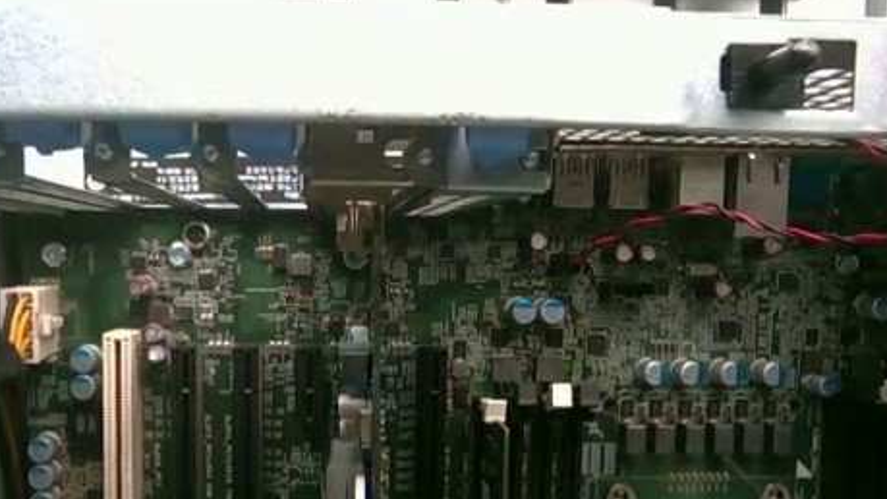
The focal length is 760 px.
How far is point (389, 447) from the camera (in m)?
0.259
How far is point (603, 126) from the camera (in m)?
0.107
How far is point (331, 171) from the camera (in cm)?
14.3
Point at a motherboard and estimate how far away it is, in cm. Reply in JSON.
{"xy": [571, 383], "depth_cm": 24.4}
